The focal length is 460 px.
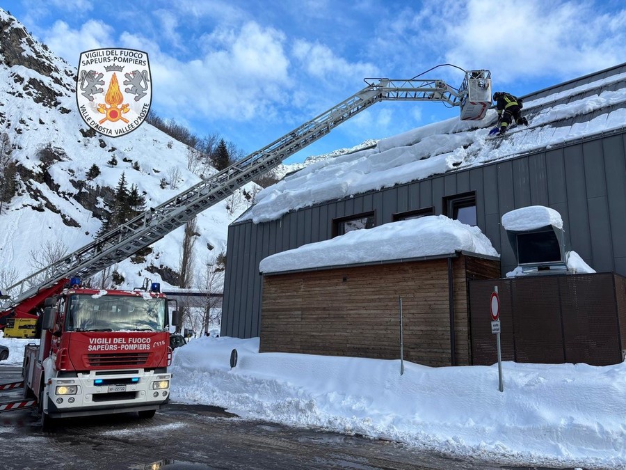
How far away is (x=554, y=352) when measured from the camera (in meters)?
9.88

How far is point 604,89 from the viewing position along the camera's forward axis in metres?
14.0

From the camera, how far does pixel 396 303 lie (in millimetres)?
12180

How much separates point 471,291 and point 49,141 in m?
69.6

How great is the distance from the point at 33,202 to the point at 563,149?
5957 cm

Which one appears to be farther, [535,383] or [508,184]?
[508,184]

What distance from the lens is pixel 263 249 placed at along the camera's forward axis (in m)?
20.2

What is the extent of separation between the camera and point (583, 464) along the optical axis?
6.72 meters

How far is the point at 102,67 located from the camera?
553 inches

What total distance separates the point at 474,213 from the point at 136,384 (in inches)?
412

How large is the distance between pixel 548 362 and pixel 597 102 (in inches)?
314

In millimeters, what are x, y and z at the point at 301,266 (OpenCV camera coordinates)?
(-359, 979, 14531)

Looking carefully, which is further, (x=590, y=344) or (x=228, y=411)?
(x=228, y=411)

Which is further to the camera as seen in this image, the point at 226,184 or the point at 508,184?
the point at 226,184

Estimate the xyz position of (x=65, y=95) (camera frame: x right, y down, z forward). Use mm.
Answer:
(-41700, -23394, 78125)

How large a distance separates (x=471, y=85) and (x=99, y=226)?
52680 millimetres

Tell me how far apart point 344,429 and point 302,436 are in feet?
3.30

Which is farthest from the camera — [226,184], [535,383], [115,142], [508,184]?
[115,142]

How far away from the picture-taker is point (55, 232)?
53844 millimetres

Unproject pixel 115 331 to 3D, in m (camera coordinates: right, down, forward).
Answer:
(-3.90, 1.91, 9.16)

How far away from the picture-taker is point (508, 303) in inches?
422

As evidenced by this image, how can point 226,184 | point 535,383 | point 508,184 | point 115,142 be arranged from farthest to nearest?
point 115,142 > point 226,184 > point 508,184 > point 535,383

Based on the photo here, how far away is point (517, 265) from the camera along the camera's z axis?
1179cm
